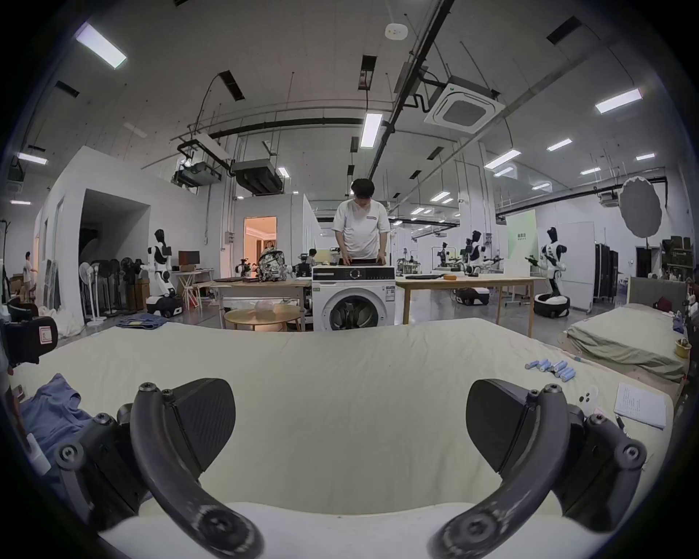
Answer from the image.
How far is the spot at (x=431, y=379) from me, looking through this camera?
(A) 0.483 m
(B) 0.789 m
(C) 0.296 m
A
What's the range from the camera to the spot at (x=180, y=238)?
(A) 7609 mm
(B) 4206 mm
B
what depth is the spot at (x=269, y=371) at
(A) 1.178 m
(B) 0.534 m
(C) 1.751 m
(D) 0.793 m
B
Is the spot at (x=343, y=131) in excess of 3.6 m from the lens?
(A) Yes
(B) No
A
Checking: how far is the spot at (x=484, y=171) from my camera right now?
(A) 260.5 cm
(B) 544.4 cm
B
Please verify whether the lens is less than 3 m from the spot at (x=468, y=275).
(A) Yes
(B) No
A
